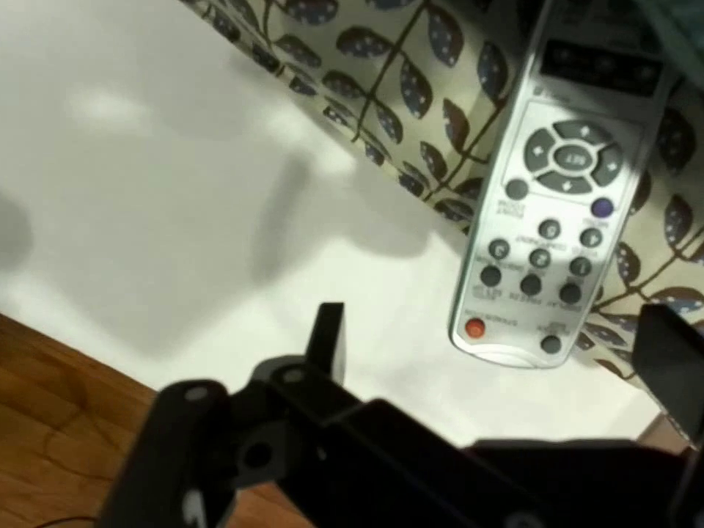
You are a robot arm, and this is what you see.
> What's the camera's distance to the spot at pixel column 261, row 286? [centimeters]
34.0 centimeters
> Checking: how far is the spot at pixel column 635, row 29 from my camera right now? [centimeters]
15.1 centimeters
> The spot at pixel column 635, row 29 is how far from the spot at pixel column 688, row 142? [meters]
0.046 meters
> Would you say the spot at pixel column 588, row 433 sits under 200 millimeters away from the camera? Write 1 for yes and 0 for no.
0
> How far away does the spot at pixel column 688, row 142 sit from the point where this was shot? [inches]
6.8 inches
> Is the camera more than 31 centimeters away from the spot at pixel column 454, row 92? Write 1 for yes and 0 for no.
0
